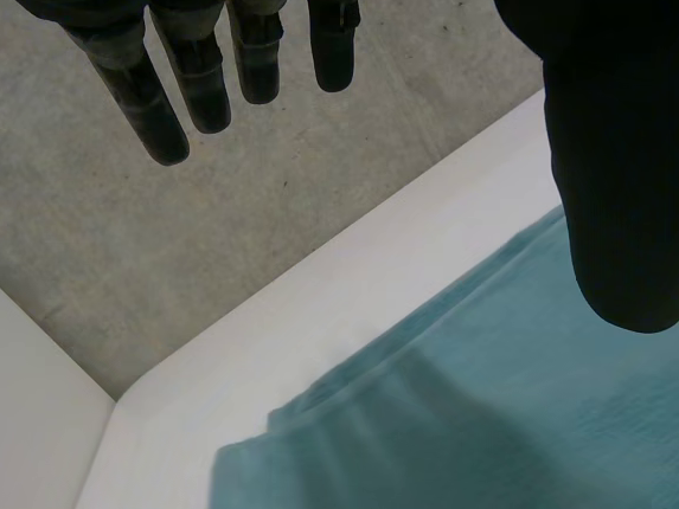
What's the camera's distance to the spot at column 50, row 142? Answer: approx. 555 mm
Roughly how far is the spot at column 402, row 27 from the spot at column 141, row 391 in the actual scene? Answer: approx. 585 mm
If you measured from the camera, would the spot at column 402, row 27 or the spot at column 199, row 474 be closer? Answer: the spot at column 199, row 474
From the spot at column 50, row 142, how far is the spot at column 183, row 181? Answer: approx. 153 mm
how about the spot at column 141, row 391, is it farther than 1000 mm from the camera Answer: no
Straight-line distance, the spot at column 116, row 301 to the spot at column 62, row 317? Answer: approx. 68 mm
Range to the spot at column 62, row 317? Answer: approx. 594 mm
How far into the scene is the spot at column 183, row 181, counting from the camera? Answer: approx. 600 mm
